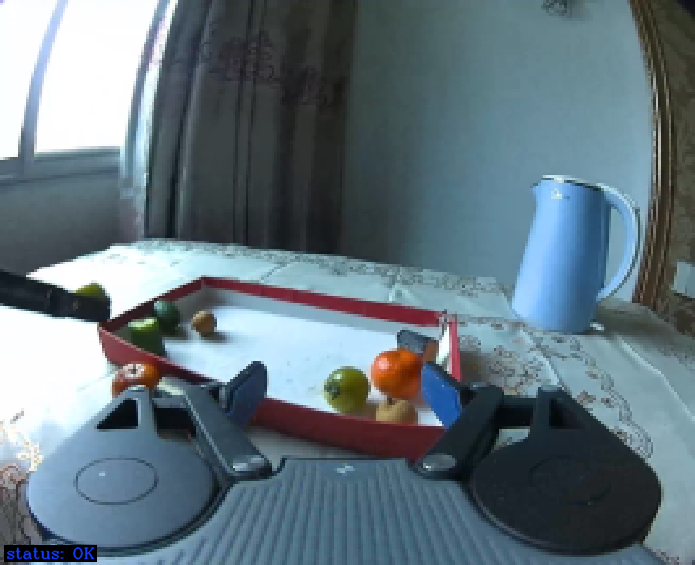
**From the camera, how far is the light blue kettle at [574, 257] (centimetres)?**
roughly 38.2 cm

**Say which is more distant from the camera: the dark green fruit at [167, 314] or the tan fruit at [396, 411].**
the dark green fruit

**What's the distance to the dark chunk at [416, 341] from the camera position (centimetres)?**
roughly 27.8 cm

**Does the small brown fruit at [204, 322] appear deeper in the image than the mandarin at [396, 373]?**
yes

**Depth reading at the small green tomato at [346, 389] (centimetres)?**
roughly 21.8 cm

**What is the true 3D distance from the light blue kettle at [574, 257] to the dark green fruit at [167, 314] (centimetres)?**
roughly 52.6 cm

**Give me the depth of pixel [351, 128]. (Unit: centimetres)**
roughly 129.4 cm

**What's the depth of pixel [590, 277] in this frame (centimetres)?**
roughly 37.6 cm

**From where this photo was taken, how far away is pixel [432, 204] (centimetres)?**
roughly 116.3 cm

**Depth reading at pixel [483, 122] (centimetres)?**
roughly 98.7 cm

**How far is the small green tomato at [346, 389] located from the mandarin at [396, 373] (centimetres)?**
roughly 4.4 cm

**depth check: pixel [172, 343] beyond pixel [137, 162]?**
no

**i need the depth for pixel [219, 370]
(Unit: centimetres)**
roughly 26.4 cm

